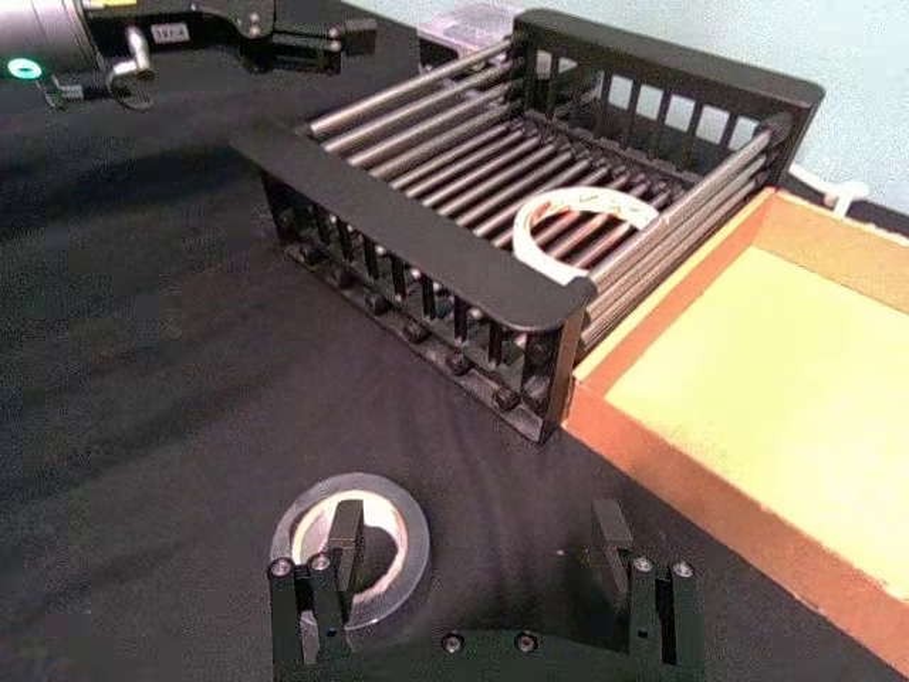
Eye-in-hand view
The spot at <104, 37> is 124 millimetres above the work surface.
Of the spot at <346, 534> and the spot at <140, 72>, the spot at <140, 72> is higher.
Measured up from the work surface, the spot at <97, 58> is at 114 millimetres.
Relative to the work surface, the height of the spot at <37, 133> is 0 millimetres.
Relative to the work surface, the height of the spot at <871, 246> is 29 millimetres.
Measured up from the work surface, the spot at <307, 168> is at 86 millimetres.
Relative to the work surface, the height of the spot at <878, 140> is 35 millimetres.
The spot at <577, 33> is 87 millimetres above the work surface.
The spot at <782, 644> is 0 millimetres above the work surface.
